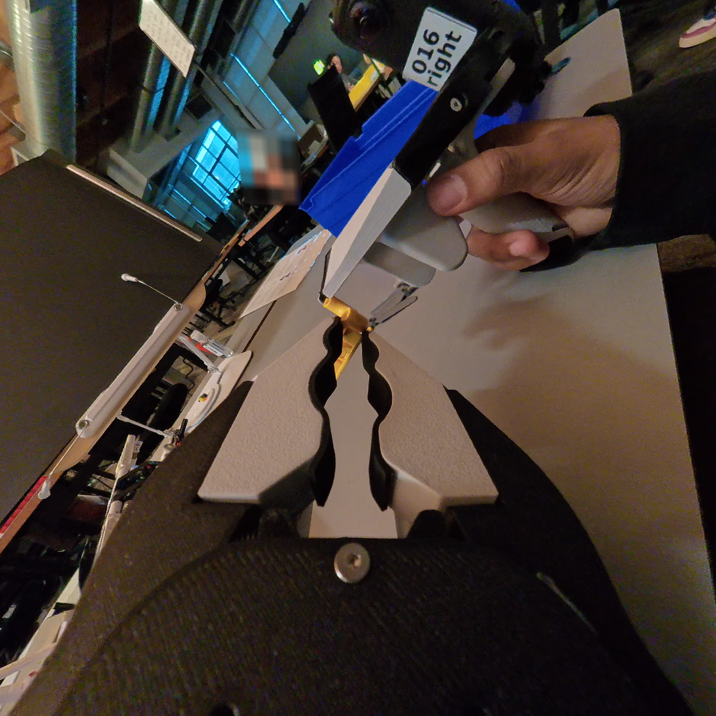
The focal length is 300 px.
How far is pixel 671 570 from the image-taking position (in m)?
0.10

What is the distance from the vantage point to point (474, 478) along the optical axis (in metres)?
0.07

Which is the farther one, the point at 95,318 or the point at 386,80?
the point at 386,80

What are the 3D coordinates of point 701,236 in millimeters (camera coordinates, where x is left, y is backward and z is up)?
(-189, -165, 67)

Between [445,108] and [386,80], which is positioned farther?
[386,80]

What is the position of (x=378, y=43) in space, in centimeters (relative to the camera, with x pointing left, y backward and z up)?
(-1.2, -17.7, 18.5)

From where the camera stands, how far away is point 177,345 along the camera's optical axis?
1.85 m

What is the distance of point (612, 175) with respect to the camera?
0.15 m

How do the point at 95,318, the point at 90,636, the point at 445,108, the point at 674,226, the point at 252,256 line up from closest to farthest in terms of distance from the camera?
the point at 90,636
the point at 445,108
the point at 674,226
the point at 95,318
the point at 252,256

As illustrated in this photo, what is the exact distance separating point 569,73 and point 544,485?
0.50 metres

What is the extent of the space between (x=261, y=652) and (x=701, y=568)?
0.456 feet

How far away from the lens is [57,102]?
9.910ft

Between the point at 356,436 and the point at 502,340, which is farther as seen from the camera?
the point at 356,436

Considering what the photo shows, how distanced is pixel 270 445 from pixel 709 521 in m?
0.15

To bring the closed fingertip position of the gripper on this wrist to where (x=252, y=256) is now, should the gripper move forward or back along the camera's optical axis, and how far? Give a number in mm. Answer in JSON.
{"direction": "forward", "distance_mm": 4839}

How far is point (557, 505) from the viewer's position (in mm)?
63

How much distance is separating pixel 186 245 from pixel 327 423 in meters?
0.53

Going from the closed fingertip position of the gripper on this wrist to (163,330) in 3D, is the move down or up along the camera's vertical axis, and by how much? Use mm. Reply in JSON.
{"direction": "up", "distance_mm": 25}

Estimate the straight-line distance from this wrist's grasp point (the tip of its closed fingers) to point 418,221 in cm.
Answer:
6.3

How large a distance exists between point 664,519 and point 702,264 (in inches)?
5.41

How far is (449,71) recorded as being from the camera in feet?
0.60

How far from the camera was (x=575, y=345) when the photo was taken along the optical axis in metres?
0.17

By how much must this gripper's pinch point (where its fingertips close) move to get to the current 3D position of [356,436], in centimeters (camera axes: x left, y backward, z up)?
(0.1, -8.9, -7.8)

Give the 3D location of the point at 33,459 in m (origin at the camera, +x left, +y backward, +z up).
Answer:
(0.384, -0.355, -0.120)

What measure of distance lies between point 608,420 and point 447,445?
109 mm

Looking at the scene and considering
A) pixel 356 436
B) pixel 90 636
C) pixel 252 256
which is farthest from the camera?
pixel 252 256

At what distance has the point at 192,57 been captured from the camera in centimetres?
193.5
